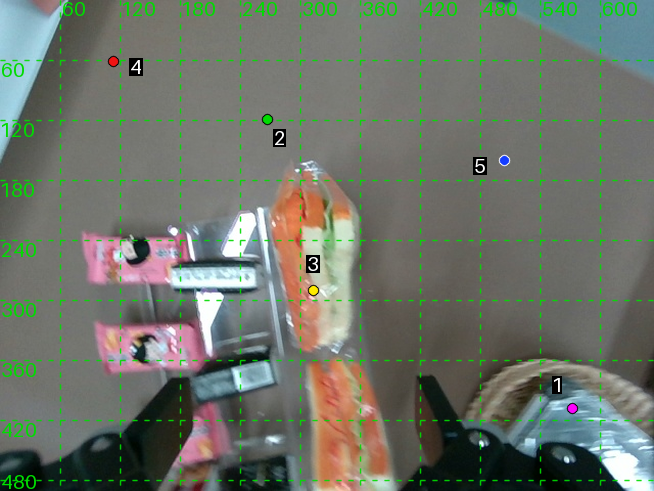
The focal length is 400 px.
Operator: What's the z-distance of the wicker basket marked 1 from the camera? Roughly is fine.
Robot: About 428 millimeters
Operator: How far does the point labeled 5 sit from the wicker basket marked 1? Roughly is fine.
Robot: About 298 millimeters
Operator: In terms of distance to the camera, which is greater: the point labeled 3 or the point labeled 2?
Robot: The point labeled 2
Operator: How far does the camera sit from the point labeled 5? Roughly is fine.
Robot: About 497 millimeters
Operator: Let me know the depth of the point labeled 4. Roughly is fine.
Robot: About 475 millimeters
